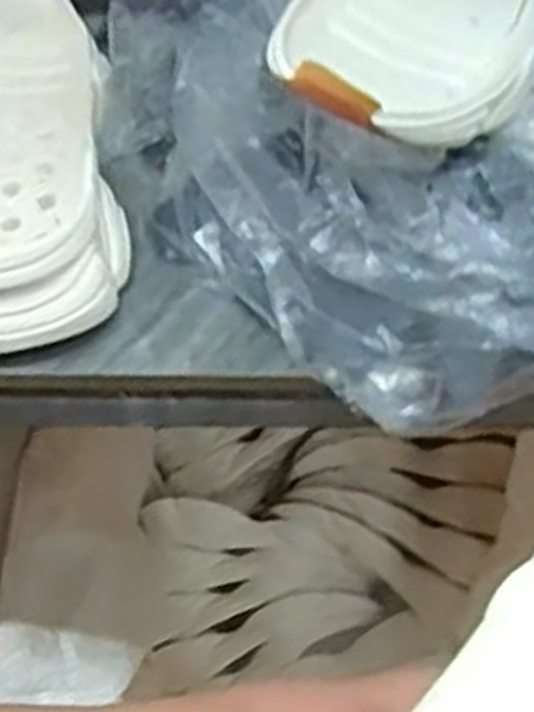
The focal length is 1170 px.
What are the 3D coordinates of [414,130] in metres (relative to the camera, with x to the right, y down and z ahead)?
(0.057, -0.088, 0.451)

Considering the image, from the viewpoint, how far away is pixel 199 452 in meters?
1.274

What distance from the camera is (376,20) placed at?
0.498m

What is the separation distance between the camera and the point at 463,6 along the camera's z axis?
518mm

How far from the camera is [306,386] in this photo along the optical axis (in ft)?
1.600

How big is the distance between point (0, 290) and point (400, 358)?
6.35 inches

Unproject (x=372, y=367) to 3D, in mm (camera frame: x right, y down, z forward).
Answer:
(41, 4, 453)

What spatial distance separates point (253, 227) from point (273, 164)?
2.8 cm

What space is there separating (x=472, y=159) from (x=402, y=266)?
7.4 cm

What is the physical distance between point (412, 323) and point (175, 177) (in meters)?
0.153

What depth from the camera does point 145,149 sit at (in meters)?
0.575

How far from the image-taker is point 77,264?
0.480m

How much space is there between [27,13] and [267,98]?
0.183 m

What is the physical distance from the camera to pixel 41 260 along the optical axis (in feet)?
1.547

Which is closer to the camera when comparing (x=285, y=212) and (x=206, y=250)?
(x=285, y=212)

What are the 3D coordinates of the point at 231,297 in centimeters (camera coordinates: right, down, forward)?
(-1.5, -2.6, 51.4)

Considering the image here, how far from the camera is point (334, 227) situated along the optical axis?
454 millimetres

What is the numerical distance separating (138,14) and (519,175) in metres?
0.208

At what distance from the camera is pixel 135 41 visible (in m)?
0.551

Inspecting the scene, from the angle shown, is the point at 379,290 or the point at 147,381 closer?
the point at 379,290
